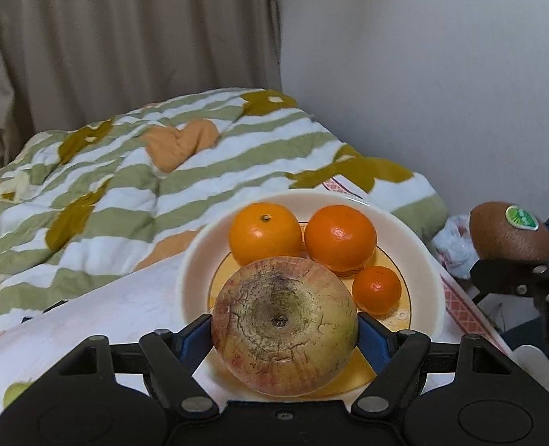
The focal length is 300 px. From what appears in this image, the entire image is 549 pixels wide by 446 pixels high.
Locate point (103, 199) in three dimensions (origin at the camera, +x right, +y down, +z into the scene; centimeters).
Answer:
(-36.1, -5.6, 56.0)

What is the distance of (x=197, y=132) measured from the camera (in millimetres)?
779

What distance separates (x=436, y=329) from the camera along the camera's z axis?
0.173 meters

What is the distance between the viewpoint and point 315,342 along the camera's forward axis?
0.376 feet

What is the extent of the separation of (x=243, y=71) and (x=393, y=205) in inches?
43.60

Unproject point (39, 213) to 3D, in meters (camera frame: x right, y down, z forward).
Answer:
(-0.585, -0.039, 0.578)

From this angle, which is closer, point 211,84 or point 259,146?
point 259,146

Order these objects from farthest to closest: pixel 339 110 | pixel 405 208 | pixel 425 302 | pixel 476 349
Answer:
pixel 339 110
pixel 405 208
pixel 425 302
pixel 476 349

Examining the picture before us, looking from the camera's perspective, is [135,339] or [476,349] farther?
[135,339]

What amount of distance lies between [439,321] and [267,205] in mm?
157

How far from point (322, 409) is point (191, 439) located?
3.0 cm

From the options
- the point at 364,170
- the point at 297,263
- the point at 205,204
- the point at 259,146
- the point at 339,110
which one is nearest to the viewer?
the point at 297,263

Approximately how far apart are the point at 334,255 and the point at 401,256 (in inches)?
2.63

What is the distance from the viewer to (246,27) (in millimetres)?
1104

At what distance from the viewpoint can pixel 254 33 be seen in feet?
3.692

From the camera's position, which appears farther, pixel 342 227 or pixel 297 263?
pixel 342 227

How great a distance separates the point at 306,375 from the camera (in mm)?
112

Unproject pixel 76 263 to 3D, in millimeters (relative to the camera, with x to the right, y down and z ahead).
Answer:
(-349, 62, 441)

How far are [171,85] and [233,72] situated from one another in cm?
29.0

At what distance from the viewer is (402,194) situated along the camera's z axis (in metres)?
0.467

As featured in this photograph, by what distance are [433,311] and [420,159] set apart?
650 millimetres

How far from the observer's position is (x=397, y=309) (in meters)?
0.217

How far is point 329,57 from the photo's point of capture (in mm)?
881
